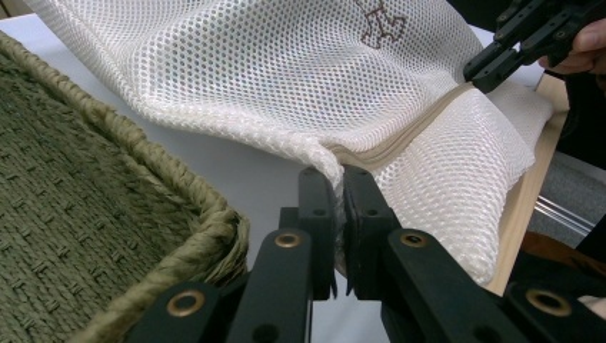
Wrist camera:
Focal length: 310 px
The spot at (482, 67) or the spot at (226, 53), which one's closer?
A) the spot at (226, 53) B) the spot at (482, 67)
-> A
Distance of the spot at (115, 149) from the lens?
A) 5 cm B) 9 cm
-> B
Find which of the spot at (112, 76) and the spot at (362, 73) lies farther from the camera.
A) the spot at (112, 76) B) the spot at (362, 73)
-> B
What is the depth value of the spot at (226, 190)?
A) 37 cm B) 22 cm
-> B
